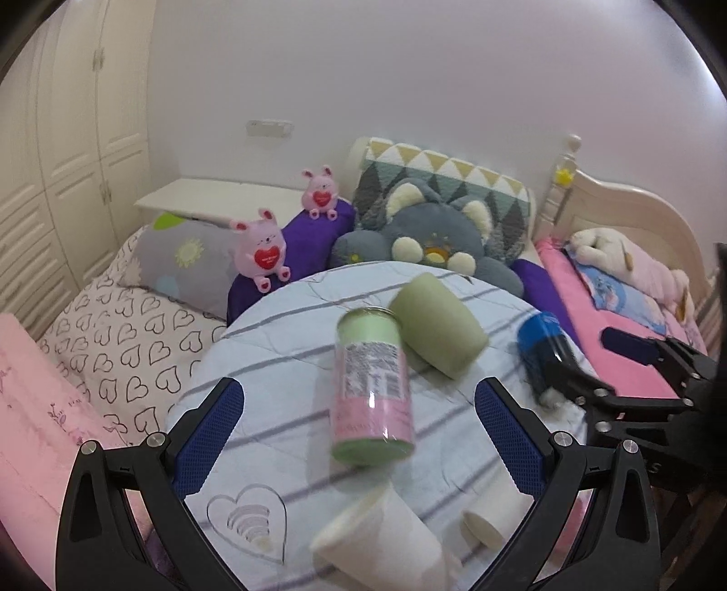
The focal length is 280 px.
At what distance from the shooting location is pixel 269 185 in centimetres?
127.3

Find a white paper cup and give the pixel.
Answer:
(376, 550)

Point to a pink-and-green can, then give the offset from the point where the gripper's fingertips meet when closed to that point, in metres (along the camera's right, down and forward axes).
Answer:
(370, 386), offset (0.010, 0.029, 0.068)

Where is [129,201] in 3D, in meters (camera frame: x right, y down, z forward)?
(-1.446, -0.615, 1.256)

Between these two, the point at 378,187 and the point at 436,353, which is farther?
the point at 378,187

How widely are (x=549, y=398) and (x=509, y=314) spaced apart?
6.60 inches

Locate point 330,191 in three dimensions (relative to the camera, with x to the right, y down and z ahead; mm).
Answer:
(-85, -331, 818)

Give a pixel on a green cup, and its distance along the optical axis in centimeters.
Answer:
[435, 330], 27.2 centimeters

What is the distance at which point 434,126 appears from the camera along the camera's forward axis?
0.927 meters

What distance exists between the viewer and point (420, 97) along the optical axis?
0.861 m

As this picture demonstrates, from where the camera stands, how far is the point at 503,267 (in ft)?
2.708

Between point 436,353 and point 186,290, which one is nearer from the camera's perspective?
point 436,353

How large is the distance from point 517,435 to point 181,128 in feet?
5.858

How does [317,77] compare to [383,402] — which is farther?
[317,77]

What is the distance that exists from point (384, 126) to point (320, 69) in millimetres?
378

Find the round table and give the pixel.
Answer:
(281, 363)

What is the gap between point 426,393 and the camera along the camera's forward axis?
271 millimetres

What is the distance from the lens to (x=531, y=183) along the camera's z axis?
0.947m

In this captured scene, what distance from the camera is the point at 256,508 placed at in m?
0.160

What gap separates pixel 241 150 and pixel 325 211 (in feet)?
2.458

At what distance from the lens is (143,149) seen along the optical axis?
47.11 inches
